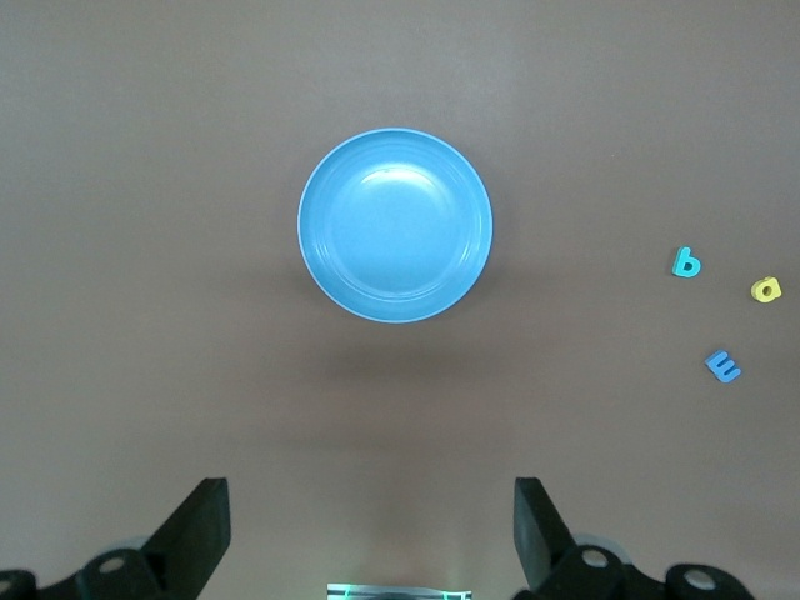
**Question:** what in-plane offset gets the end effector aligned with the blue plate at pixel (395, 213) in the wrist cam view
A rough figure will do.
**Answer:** Right by 0 centimeters and up by 13 centimeters

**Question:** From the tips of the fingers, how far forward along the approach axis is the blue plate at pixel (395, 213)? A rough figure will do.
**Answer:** 35 centimeters

